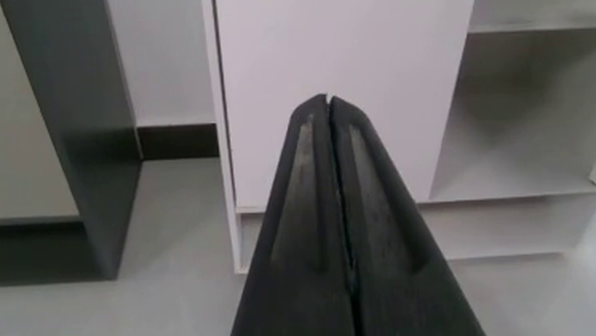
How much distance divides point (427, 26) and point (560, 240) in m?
0.433

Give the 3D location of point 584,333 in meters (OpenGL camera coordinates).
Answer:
(0.388, -0.224, -0.726)

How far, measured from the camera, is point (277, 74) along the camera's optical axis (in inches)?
21.94

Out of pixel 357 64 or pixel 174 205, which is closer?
pixel 357 64

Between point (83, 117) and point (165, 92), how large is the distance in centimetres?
23.2

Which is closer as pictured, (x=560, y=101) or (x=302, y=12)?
(x=302, y=12)

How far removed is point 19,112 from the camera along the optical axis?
56.5 centimetres

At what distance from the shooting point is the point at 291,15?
51.3 cm

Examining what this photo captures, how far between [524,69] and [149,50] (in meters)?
0.621

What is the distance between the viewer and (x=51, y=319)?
0.733m

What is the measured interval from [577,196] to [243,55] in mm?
514

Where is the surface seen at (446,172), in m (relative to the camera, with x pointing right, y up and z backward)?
(0.207, -0.005, -0.735)

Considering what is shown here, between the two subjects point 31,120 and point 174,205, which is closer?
point 31,120

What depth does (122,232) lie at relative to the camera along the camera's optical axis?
82.2 centimetres

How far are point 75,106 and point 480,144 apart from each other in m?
0.562

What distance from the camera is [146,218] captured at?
869mm

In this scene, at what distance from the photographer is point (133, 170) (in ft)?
2.984

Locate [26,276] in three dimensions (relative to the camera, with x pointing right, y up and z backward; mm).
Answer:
(-395, -156, -756)

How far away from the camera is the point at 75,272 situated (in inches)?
29.96

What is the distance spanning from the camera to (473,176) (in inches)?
28.63

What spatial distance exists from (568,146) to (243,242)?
481mm
